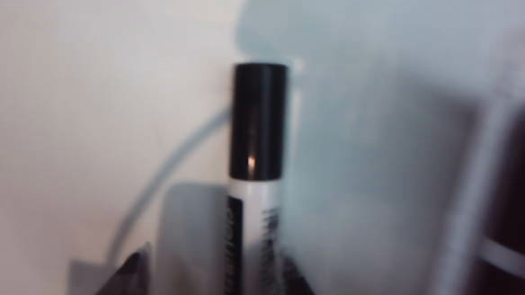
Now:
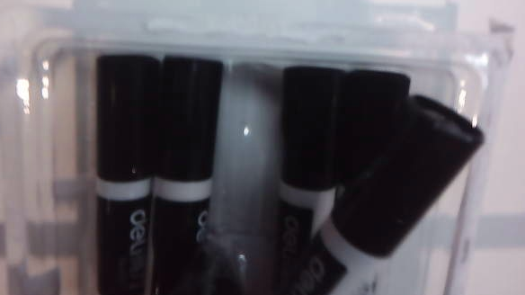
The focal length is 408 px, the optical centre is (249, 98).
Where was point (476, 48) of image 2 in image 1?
out of view
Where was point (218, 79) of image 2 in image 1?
moved
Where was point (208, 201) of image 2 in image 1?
moved
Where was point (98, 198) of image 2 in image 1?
moved
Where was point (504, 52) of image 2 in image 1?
out of view
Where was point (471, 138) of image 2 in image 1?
on the gripper
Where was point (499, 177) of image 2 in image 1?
out of view
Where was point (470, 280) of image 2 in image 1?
out of view
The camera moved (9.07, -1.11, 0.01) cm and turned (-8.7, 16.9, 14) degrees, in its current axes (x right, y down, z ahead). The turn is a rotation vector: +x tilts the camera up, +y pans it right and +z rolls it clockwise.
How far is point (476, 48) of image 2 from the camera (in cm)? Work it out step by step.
In image 1: out of view, so can't triangulate
Depth by eye ≈ 12.2 cm
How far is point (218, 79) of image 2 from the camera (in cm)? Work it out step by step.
In image 1: it moved, so can't triangulate
Depth by eye ≈ 10.5 cm
